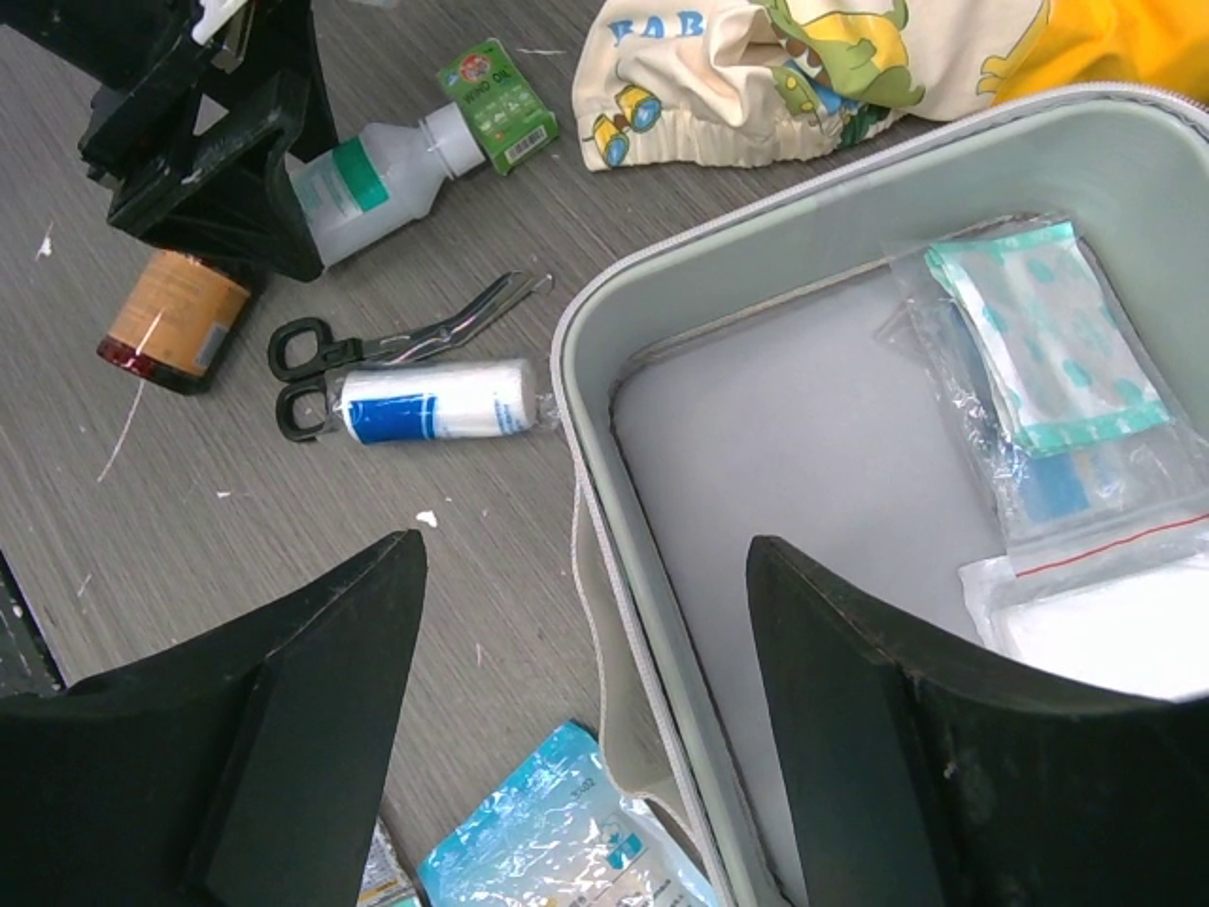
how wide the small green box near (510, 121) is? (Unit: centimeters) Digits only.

3.4

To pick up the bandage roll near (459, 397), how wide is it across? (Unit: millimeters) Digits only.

32

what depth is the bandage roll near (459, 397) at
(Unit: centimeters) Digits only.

31.4

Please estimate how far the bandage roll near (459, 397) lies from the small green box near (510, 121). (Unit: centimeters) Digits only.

13.8

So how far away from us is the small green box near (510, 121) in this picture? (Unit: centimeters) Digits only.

34.7

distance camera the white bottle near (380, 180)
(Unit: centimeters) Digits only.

33.6

